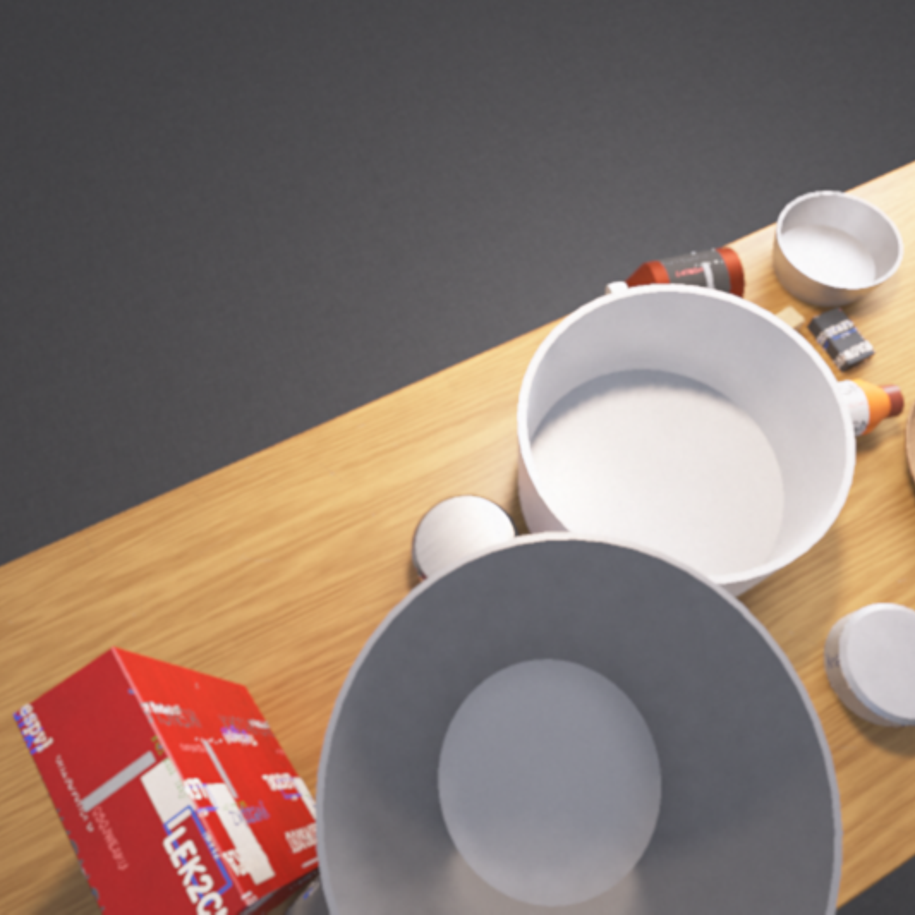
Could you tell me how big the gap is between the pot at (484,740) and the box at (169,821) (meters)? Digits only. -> 0.04
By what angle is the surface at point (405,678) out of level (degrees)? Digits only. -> 82
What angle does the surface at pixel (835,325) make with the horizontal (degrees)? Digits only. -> 0
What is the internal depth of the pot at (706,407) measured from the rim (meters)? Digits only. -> 0.11
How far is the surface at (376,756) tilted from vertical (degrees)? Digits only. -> 8
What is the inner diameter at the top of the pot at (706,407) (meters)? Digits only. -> 0.23
